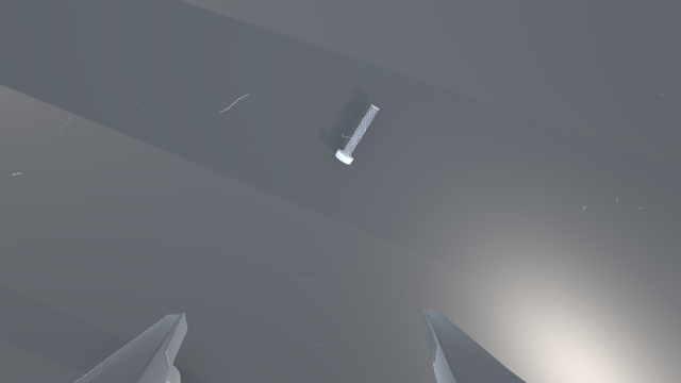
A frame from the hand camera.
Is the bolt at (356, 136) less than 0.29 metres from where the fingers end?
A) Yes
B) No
A)
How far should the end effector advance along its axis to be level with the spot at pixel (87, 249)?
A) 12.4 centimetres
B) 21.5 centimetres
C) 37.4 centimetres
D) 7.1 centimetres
A)
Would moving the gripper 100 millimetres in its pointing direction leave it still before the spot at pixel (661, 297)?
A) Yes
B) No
A)
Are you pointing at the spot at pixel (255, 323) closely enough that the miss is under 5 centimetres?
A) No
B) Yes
A)
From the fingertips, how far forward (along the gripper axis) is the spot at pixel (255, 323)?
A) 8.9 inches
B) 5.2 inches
B)
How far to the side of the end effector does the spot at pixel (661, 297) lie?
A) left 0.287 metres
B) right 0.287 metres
B)
